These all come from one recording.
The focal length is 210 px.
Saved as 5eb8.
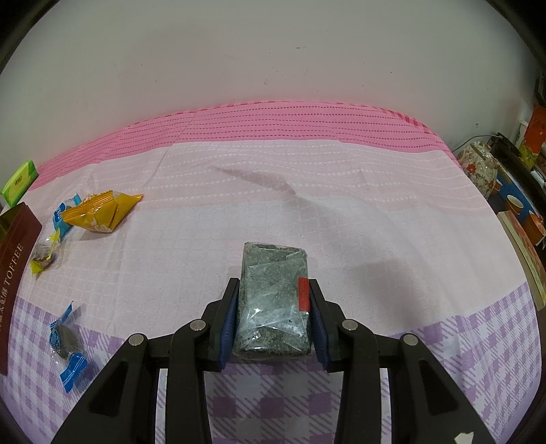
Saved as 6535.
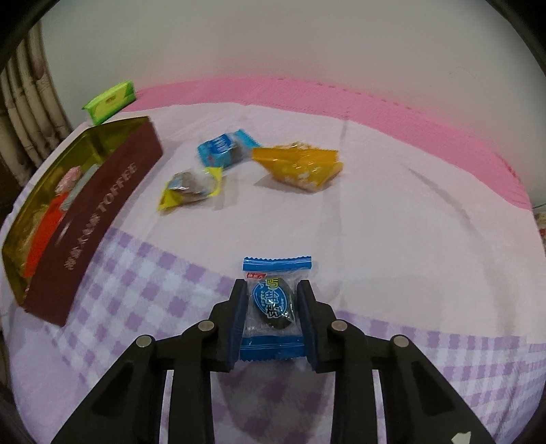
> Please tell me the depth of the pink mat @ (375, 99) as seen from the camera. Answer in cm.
29.9
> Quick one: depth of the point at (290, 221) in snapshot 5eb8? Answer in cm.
15.8
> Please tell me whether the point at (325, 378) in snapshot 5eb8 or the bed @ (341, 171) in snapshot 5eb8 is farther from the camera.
bed @ (341, 171) in snapshot 5eb8
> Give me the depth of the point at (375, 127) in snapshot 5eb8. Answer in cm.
29.2
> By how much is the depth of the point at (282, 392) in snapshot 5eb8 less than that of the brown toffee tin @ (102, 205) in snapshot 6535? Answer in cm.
5.8
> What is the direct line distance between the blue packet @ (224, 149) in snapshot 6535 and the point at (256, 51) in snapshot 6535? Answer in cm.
30.9
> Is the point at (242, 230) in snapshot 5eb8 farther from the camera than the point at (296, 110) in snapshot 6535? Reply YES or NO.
NO
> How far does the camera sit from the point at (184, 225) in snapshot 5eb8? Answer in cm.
15.8
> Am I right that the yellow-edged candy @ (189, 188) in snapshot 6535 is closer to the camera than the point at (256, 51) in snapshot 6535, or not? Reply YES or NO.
YES
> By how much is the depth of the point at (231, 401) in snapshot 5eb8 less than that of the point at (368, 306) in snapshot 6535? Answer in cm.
3.6
